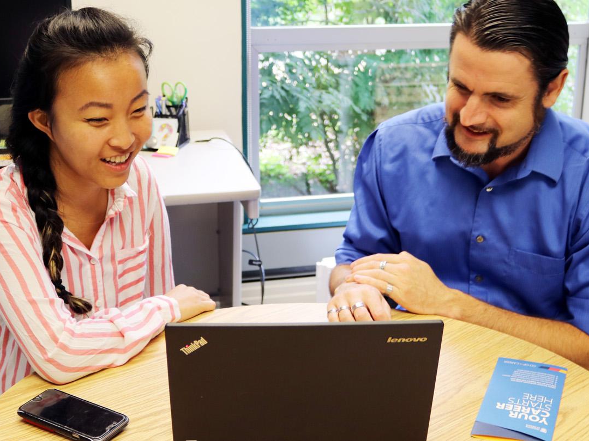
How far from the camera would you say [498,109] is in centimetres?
146

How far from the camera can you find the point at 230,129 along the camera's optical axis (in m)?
2.69

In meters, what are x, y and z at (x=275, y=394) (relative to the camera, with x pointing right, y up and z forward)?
(-0.02, -0.21, 0.87)

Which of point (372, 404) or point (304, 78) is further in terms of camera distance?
point (304, 78)

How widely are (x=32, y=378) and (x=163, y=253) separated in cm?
46

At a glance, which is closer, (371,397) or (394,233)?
(371,397)

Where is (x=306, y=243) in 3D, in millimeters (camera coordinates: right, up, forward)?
(51, -93, 2990)

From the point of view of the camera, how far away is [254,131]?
2.86 meters

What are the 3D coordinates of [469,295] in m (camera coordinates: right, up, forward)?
(0.35, -0.15, 1.46)

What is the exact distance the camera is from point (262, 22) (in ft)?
9.00

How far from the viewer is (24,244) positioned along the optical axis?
1.22 meters

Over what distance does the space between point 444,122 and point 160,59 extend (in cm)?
129

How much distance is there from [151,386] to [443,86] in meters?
2.21

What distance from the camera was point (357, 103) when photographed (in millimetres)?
2947

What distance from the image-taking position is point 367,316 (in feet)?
4.23

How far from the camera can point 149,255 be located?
5.15ft

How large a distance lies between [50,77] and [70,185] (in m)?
0.21

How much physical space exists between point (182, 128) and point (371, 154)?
943 mm

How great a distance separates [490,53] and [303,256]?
1704 millimetres

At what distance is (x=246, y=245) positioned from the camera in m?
2.94

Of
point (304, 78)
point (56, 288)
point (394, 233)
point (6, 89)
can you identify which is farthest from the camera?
point (304, 78)

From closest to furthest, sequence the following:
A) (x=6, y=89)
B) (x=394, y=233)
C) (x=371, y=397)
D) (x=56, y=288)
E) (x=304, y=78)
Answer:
(x=371, y=397)
(x=56, y=288)
(x=394, y=233)
(x=6, y=89)
(x=304, y=78)
